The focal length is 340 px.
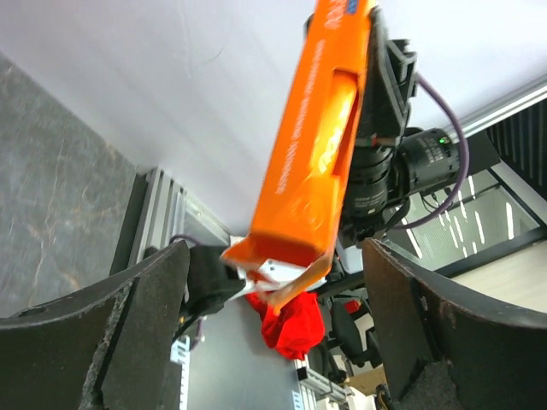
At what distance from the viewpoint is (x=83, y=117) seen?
1.889ft

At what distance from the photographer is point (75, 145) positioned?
1.704 feet

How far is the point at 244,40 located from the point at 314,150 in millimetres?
493

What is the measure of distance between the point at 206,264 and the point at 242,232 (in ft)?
1.496

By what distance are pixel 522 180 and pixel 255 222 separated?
4.861m

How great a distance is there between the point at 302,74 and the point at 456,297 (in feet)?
0.393

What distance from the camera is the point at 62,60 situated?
0.519 meters

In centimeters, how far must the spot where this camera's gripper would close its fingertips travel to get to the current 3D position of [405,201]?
25.3

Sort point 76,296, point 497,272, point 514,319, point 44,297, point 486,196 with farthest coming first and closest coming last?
1. point 486,196
2. point 497,272
3. point 44,297
4. point 76,296
5. point 514,319

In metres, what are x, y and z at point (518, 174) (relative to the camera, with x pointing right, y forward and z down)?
(2.926, 4.037, -0.385)

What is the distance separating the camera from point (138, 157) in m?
0.660

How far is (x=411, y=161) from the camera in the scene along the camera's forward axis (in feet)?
1.062

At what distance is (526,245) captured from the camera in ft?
12.225

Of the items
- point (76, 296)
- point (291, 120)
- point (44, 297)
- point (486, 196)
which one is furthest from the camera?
point (486, 196)

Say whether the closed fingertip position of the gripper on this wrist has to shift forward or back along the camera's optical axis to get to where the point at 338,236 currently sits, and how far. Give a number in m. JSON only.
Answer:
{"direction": "forward", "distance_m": 0.258}

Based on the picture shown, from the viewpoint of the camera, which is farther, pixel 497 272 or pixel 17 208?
pixel 497 272

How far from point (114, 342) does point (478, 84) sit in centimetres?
79.4

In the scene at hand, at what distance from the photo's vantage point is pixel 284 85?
62.4 cm

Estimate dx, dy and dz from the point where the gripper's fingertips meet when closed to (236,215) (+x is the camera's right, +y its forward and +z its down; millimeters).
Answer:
(-104, 696, 5)

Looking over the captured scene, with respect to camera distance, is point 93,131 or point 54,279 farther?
point 93,131

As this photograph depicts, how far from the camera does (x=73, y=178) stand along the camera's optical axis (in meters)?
0.483

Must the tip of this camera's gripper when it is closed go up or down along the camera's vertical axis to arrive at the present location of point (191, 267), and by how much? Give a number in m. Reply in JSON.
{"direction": "down", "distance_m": 0.062}

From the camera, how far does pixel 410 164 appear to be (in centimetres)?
32.3

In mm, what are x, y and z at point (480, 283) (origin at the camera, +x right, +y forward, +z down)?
(2311, 3787, 879)

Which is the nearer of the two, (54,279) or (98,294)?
(98,294)

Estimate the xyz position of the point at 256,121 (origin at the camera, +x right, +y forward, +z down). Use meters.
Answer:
(-0.043, 0.668, -0.169)

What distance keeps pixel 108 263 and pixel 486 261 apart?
434.7cm
